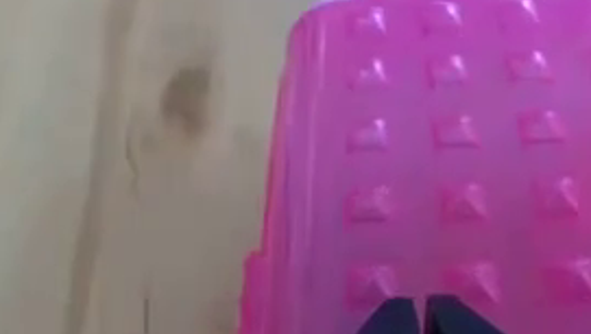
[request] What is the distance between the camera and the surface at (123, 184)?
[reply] About 18.9 centimeters.
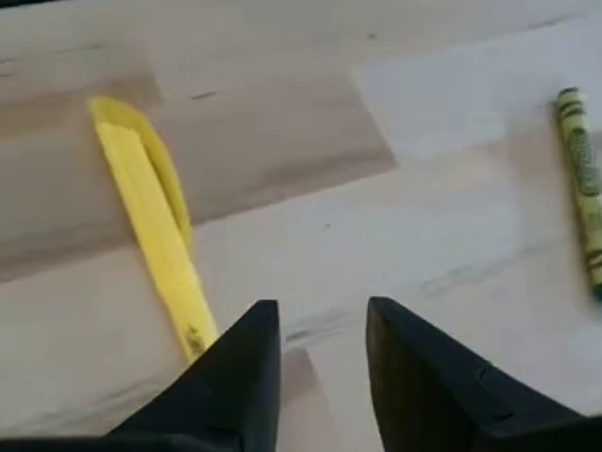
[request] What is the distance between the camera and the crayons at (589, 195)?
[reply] About 19.7 centimeters.
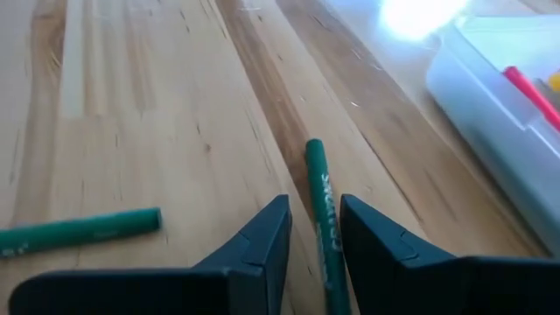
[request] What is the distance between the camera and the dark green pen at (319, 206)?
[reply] About 10.9 centimeters.
